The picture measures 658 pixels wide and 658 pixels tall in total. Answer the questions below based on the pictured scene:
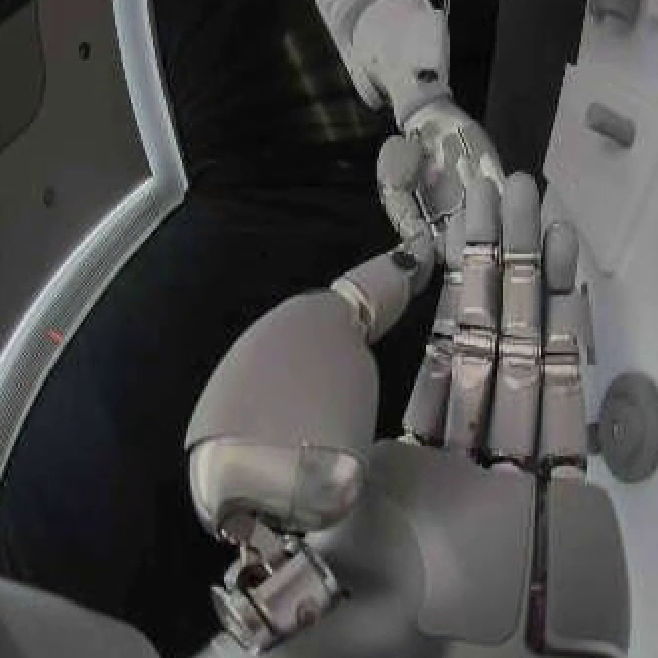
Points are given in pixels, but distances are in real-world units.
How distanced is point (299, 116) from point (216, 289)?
30.11 inches

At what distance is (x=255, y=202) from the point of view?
1564 millimetres

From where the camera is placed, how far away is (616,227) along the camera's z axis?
12.0cm

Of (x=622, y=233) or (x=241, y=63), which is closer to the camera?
(x=622, y=233)

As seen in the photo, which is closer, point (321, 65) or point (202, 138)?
point (321, 65)

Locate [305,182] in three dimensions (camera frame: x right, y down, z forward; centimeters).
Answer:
(-15.5, -67.9, 153.1)

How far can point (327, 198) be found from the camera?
1.425 m

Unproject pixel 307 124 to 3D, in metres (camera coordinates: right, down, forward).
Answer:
(-0.134, -0.791, 1.201)

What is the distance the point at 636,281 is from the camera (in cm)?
10.6

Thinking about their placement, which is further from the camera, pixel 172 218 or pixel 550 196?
pixel 172 218

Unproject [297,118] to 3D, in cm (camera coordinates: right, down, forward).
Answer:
(-18.7, -81.6, 119.7)

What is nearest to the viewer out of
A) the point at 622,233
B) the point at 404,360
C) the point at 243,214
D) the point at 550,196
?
the point at 622,233

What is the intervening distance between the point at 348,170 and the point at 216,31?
0.967 meters

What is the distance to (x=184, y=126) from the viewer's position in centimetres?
155.0

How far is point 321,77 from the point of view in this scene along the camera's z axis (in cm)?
100.1

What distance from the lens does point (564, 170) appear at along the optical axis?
0.184m

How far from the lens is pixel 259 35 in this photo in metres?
0.961

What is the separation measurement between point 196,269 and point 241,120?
0.700 metres

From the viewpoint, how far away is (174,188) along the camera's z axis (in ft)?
5.660

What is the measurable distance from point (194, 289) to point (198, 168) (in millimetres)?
969

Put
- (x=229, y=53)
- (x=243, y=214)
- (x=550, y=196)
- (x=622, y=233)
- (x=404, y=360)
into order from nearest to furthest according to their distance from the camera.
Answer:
(x=622, y=233)
(x=550, y=196)
(x=404, y=360)
(x=229, y=53)
(x=243, y=214)

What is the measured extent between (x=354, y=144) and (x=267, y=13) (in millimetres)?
644

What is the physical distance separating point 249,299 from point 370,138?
0.776m
